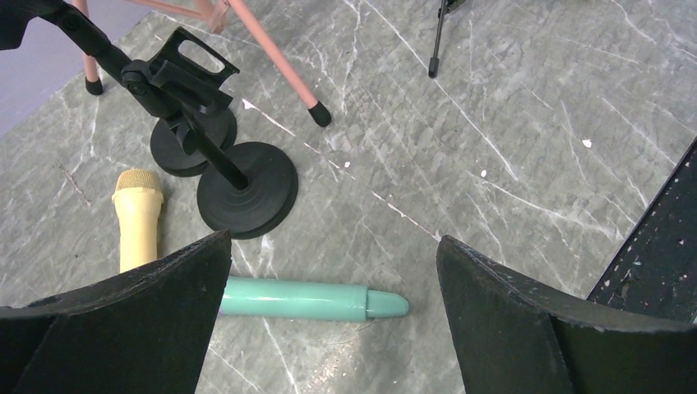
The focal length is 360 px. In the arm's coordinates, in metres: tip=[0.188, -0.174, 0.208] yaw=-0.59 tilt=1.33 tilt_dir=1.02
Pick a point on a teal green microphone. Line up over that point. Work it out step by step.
Teal green microphone: pixel (255, 297)
Where the gripper would land: (374, 304)
Gap right in the picture: about -0.106 m
Gap up in the picture: about 0.007 m
Picture right, in the arm's axes = (cos(yaw), sin(yaw)) = (cos(-0.59), sin(-0.59)) = (0.831, -0.556)
Picture up, in the arm's axes = (-sin(yaw), cos(yaw)) = (0.556, 0.831)
Move = gap right * picture right + gap up * picture up = -0.106 * (0.831, -0.556) + 0.007 * (0.556, 0.831) = (-0.084, 0.065) m
New position = tip + move = (0.188, -0.174) + (-0.084, 0.065) = (0.104, -0.109) m
Distance to move = sqrt((-0.084)^2 + 0.065^2) = 0.106 m
Lined up before the move (within 0.02 m)? 0.106 >= 0.02, so no
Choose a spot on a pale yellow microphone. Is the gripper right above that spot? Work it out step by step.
Pale yellow microphone: pixel (136, 199)
Where the gripper would land: (374, 304)
Gap right in the picture: about -0.248 m
Gap up in the picture: about 0.110 m
Picture right, in the arm's axes = (cos(yaw), sin(yaw)) = (cos(-0.59), sin(-0.59)) = (0.831, -0.556)
Picture up, in the arm's axes = (-sin(yaw), cos(yaw)) = (0.556, 0.831)
Move = gap right * picture right + gap up * picture up = -0.248 * (0.831, -0.556) + 0.110 * (0.556, 0.831) = (-0.145, 0.229) m
New position = tip + move = (0.188, -0.174) + (-0.145, 0.229) = (0.043, 0.055) m
Distance to move = sqrt((-0.145)^2 + 0.229^2) = 0.271 m
Lined up (within 0.02 m)? 0.271 >= 0.02, so no
